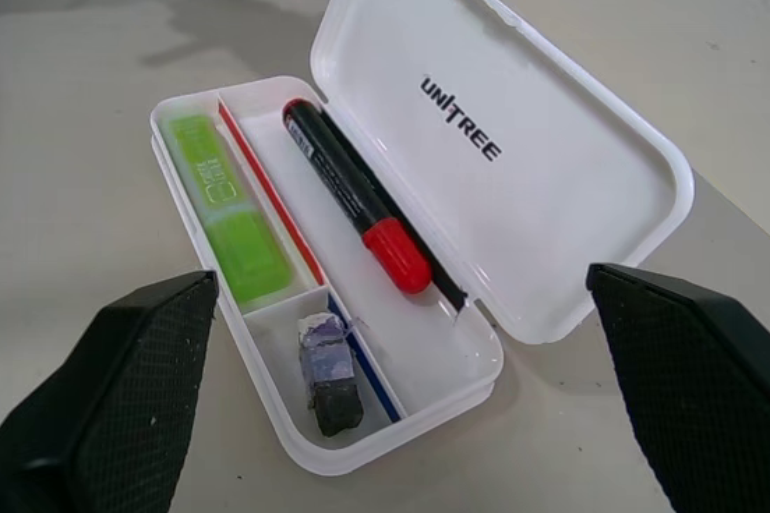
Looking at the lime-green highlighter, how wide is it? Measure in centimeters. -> 2.6 centimetres
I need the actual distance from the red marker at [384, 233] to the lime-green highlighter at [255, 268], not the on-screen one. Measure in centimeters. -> 5.6 centimetres
